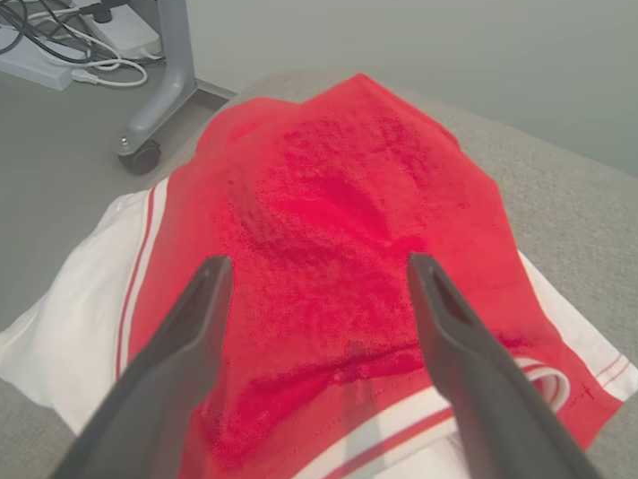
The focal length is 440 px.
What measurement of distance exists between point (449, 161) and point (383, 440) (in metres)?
0.109

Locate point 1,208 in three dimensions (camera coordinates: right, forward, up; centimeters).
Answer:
(-48.4, 66.7, 4.7)

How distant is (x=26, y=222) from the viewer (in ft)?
2.159

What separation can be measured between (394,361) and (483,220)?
0.252 ft

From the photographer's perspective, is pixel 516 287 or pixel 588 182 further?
pixel 588 182

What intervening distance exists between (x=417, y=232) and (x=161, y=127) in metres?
0.688

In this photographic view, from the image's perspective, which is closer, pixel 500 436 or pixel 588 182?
pixel 500 436

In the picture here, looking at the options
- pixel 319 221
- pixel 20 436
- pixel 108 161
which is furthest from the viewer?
pixel 108 161

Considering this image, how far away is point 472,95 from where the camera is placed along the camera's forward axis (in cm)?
58.9

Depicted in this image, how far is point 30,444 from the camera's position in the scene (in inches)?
7.62

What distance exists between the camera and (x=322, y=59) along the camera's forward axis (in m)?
0.631

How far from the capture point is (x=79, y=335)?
0.206 metres

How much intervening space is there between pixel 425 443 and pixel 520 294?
0.241 feet

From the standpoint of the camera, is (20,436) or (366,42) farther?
(366,42)

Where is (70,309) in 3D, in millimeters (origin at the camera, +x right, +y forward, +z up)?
(-120, 213, -34)

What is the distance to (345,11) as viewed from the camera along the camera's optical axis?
0.565 metres

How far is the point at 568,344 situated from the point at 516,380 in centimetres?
18.7

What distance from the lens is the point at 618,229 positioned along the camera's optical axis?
29.4 cm

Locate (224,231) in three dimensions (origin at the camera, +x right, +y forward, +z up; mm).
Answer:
(-36, 169, 3)

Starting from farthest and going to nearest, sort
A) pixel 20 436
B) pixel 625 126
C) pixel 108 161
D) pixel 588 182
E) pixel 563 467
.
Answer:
pixel 108 161
pixel 625 126
pixel 588 182
pixel 20 436
pixel 563 467

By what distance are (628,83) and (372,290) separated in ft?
1.766

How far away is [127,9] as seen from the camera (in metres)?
0.935

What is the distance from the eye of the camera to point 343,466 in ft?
0.443
